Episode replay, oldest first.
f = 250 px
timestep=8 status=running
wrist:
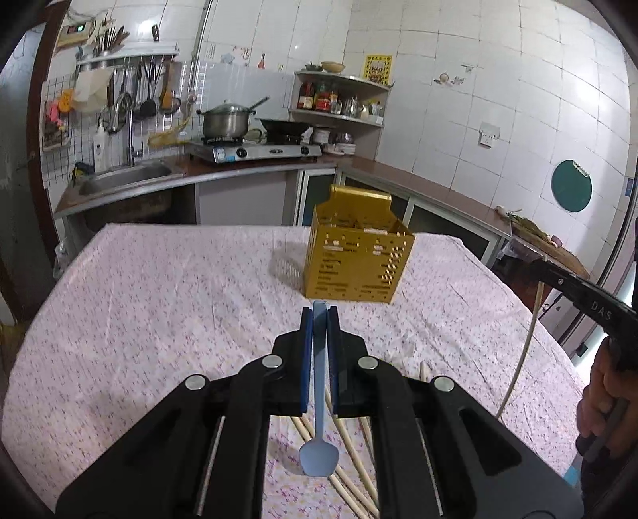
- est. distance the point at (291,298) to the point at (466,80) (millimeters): 1865
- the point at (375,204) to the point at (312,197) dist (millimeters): 1126
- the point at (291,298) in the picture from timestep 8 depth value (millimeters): 385
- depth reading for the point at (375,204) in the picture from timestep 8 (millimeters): 400
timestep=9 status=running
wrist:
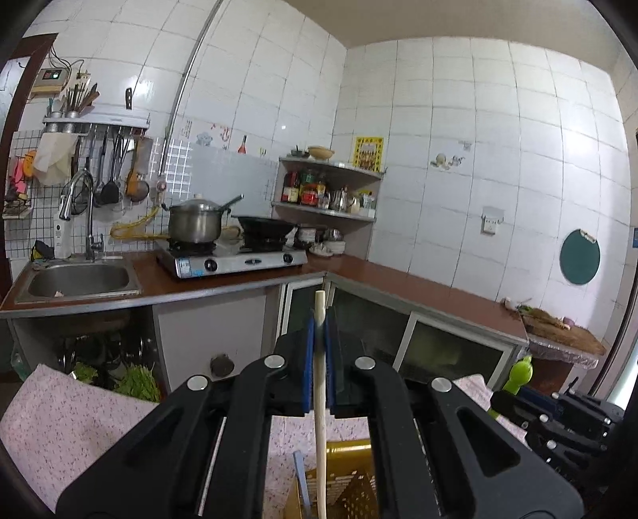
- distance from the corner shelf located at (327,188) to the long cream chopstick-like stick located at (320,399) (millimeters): 1816
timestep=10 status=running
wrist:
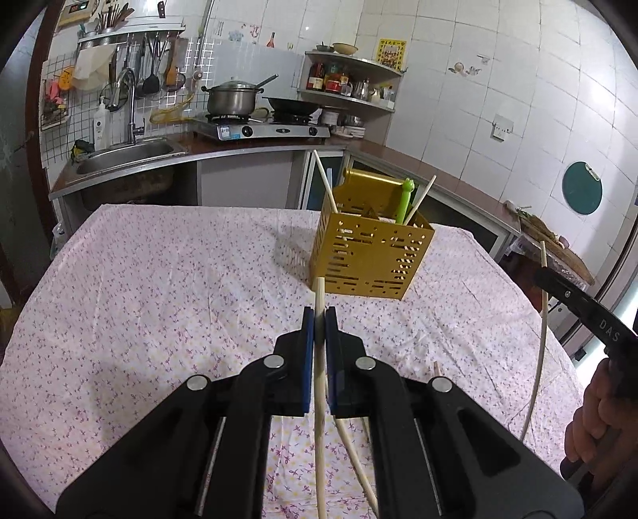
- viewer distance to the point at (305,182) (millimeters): 1336
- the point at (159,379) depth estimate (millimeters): 193
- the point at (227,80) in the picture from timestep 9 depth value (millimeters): 1125
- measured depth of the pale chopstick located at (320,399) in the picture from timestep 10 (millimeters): 103
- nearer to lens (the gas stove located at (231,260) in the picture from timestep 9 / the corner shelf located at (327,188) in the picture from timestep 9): gas stove
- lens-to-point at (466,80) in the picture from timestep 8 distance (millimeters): 1161
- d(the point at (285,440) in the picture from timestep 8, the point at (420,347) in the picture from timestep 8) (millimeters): 237
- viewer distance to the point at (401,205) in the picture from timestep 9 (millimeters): 1644
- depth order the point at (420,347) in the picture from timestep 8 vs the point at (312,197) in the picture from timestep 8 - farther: point at (312,197) in the picture from timestep 8
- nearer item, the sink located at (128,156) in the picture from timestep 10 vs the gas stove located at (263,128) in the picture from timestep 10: sink
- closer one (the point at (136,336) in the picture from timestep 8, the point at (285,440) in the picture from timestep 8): point at (285,440) in the picture from timestep 8
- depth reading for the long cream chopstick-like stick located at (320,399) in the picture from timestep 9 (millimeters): 104
